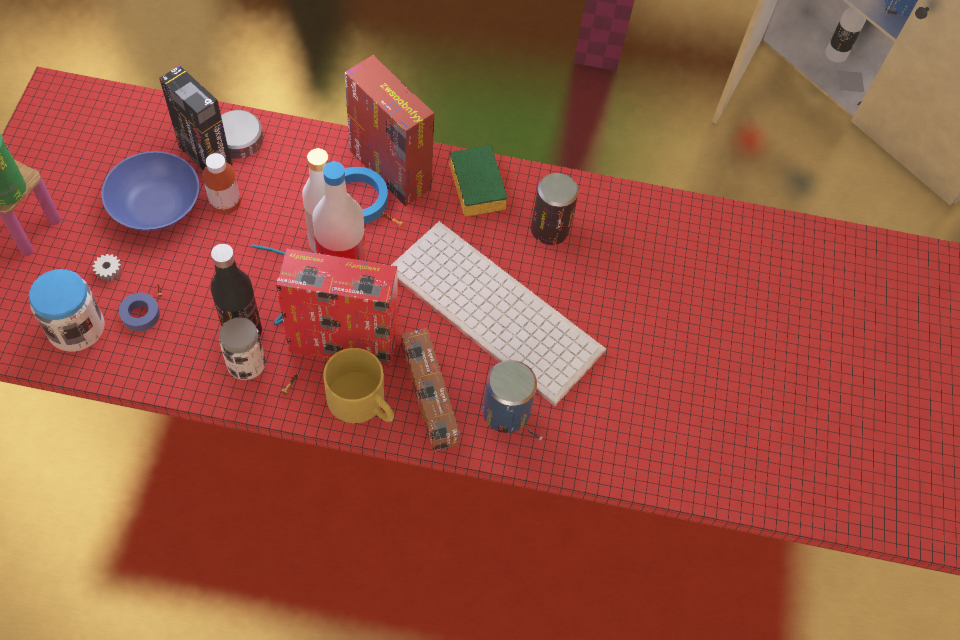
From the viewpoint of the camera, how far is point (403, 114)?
1713 millimetres

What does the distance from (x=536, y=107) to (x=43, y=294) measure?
1535 mm

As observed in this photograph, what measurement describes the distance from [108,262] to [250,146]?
0.312 metres

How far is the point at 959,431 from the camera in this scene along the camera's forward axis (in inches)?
68.35

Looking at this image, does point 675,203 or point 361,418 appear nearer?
point 361,418

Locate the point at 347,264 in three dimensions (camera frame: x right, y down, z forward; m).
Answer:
(-0.190, -0.079, 1.572)

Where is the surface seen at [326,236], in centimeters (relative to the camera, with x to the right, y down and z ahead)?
(-22.6, -12.3, 162.0)

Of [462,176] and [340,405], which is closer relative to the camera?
[340,405]

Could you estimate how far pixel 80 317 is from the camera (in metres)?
1.636

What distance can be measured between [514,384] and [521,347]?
0.145m

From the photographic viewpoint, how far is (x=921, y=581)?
228.9 cm

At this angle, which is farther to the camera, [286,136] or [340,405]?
[286,136]

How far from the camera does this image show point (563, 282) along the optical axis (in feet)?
5.981

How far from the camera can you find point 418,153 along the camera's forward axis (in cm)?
177.5

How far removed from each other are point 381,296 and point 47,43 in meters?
1.754

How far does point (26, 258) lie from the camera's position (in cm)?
178.1

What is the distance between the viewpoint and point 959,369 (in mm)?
1790
